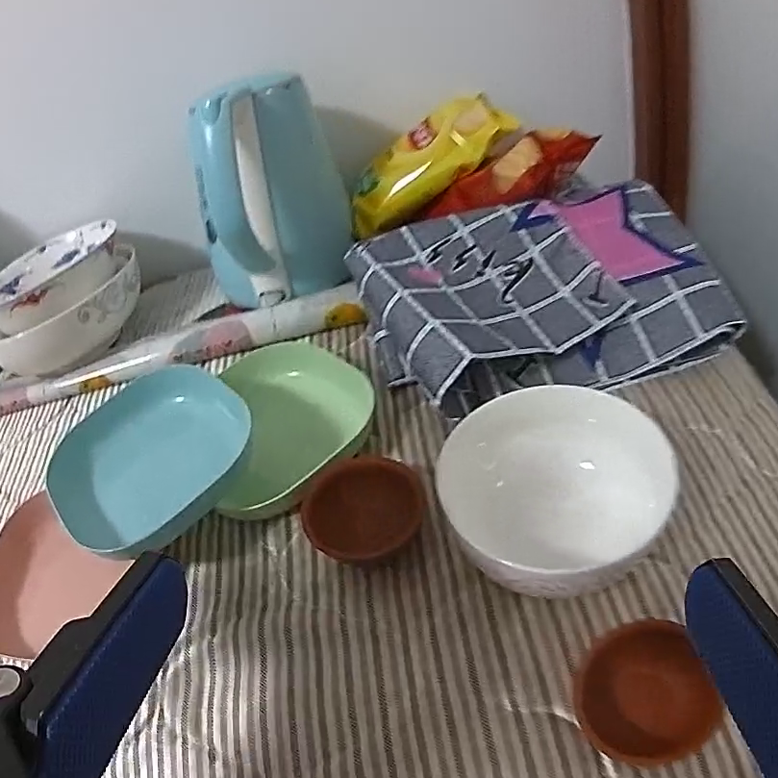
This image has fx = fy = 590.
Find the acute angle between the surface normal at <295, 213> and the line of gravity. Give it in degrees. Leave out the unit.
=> 78
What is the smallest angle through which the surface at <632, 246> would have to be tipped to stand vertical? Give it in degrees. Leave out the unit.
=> 61
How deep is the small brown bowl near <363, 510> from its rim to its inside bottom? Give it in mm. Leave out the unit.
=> 22
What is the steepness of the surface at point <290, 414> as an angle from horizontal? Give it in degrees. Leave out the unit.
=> 3
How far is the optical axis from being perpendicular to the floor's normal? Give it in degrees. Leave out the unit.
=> 41
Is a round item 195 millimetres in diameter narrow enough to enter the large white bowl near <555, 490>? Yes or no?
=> No
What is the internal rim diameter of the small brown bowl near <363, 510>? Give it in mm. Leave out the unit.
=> 62
